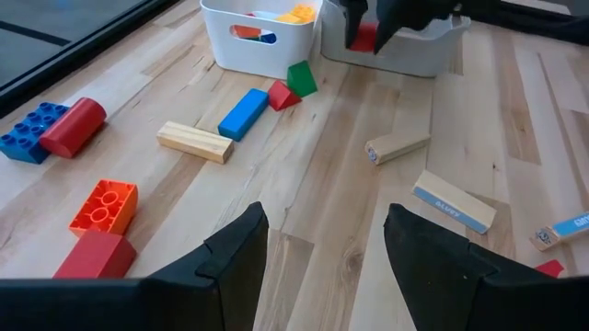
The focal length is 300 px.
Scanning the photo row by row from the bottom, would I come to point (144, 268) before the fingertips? yes
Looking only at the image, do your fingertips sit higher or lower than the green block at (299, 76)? lower
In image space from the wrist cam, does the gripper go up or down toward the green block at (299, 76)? up
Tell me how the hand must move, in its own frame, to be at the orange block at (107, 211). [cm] left by 16.5; down by 6.0; forward by 11.7
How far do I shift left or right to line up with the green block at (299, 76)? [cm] left by 0.9
